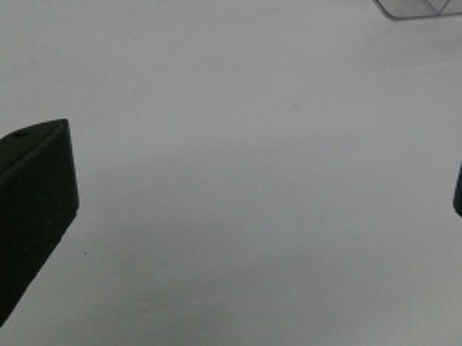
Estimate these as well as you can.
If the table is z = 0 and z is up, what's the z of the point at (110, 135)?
0 millimetres.
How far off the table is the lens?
156 millimetres.
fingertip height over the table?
67 millimetres.
